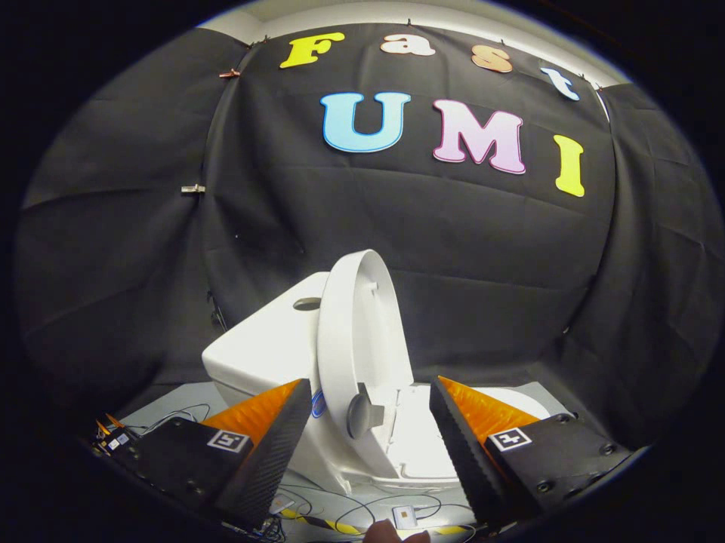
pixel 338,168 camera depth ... 81 centimetres
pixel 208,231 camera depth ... 89 centimetres
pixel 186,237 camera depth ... 82 centimetres
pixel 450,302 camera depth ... 94 centimetres
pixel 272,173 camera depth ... 85 centimetres
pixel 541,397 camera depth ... 84 centimetres
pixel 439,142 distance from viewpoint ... 72 centimetres
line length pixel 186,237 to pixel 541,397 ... 194 centimetres
